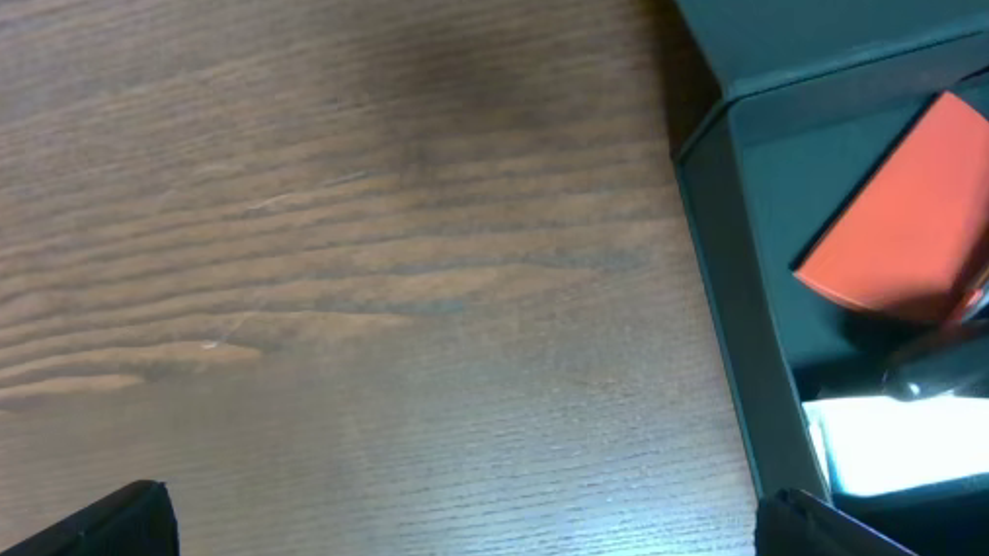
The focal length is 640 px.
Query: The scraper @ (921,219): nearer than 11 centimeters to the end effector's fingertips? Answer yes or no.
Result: no
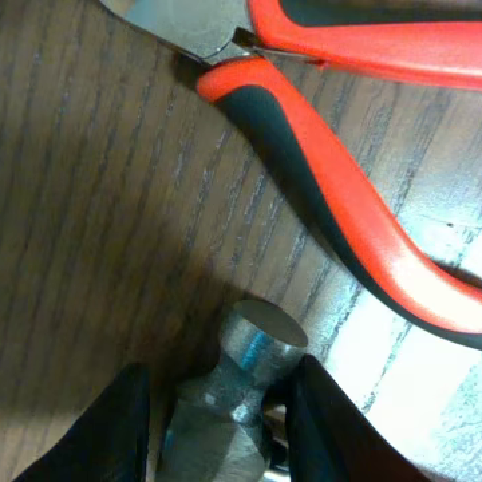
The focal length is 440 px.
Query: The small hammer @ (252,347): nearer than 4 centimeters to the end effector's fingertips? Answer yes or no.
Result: yes
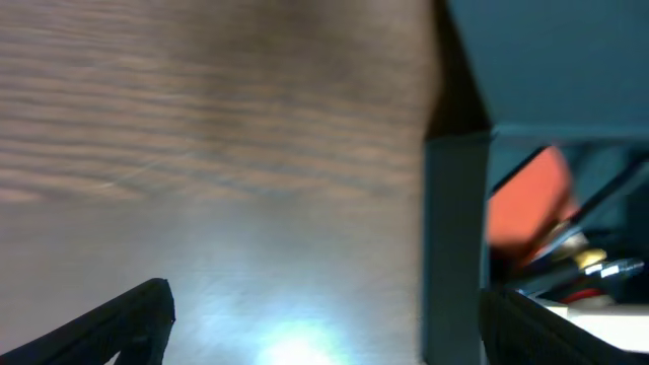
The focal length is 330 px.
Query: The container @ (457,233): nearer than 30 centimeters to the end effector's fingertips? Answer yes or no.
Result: yes
